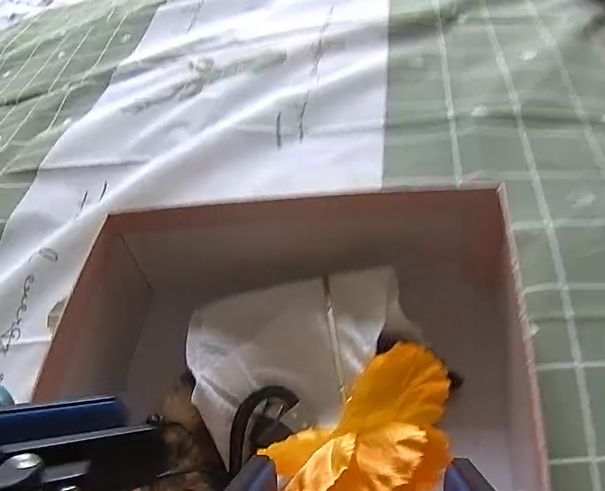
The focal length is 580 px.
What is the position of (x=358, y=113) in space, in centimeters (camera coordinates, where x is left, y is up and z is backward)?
(-4.1, 10.2, -43.3)

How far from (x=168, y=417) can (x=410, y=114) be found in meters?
0.286

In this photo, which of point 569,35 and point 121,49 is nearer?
point 569,35

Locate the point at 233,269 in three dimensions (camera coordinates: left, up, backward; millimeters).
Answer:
(35, -12, -291)

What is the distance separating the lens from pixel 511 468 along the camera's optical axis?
0.211 meters

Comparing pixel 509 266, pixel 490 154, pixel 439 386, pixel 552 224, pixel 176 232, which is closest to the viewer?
pixel 439 386

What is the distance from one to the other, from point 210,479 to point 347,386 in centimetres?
6.9

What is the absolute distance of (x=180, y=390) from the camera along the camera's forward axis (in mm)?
246

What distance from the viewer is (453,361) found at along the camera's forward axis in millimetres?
260

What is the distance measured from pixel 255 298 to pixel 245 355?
0.032 metres

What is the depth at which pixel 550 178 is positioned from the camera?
0.340 m

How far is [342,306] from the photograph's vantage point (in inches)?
10.06

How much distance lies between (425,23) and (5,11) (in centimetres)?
99.3

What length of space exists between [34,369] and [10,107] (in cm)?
44.3

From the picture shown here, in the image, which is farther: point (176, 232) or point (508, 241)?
point (176, 232)

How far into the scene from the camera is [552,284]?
0.918 feet

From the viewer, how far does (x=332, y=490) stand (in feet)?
0.529

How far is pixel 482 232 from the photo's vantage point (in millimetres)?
260

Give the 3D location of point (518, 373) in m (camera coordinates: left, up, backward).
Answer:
(-0.080, -0.046, -0.200)

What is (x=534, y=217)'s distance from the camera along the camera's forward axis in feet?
1.041

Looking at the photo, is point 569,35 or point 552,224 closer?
point 552,224

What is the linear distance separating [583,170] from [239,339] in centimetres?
24.3

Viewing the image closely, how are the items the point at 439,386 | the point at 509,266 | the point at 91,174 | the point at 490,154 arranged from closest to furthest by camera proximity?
1. the point at 439,386
2. the point at 509,266
3. the point at 490,154
4. the point at 91,174
